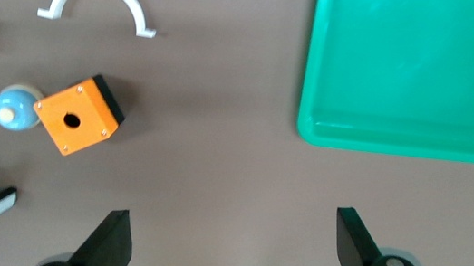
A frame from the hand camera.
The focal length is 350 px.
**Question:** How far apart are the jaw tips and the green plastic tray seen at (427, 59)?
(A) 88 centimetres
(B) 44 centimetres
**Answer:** B

